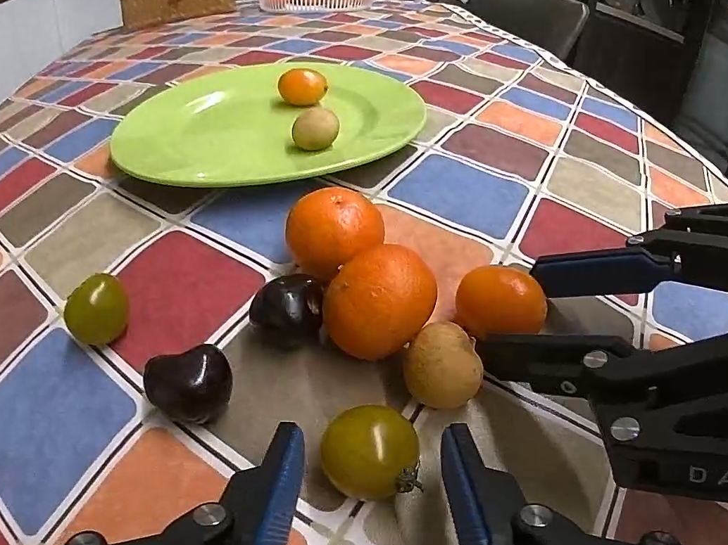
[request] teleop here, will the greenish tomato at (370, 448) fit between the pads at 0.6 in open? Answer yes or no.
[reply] No.
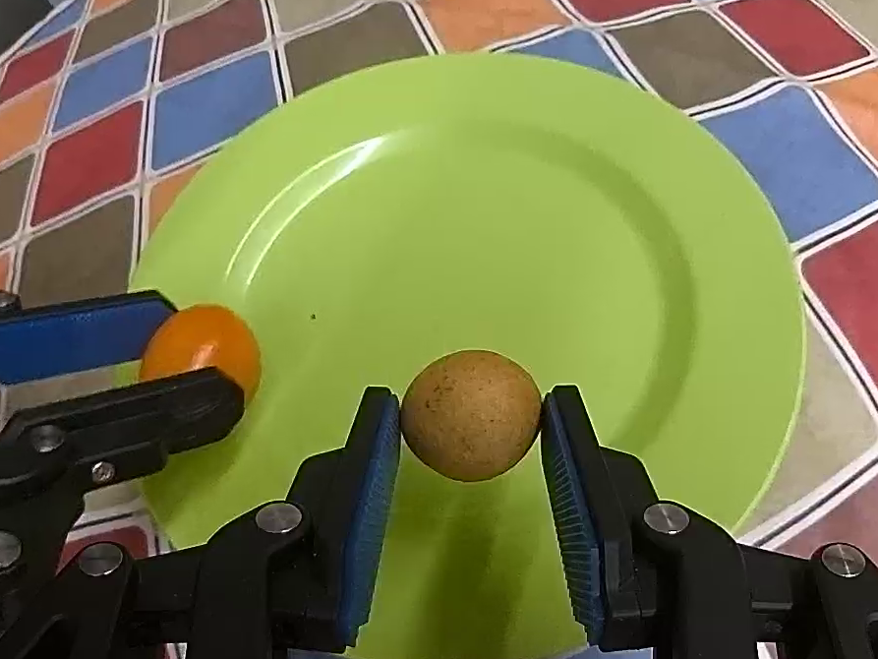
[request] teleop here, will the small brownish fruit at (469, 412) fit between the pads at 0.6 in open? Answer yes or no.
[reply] No.
